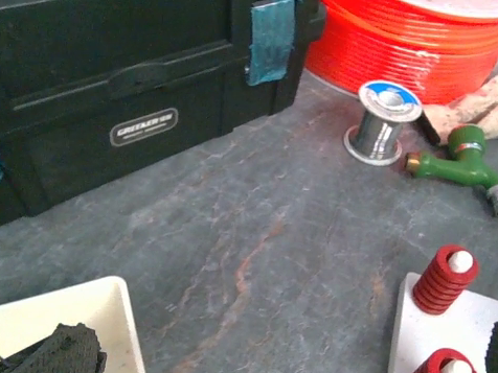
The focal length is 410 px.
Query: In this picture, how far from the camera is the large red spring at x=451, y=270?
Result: around 28.3 cm
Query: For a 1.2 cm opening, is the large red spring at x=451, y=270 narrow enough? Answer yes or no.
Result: no
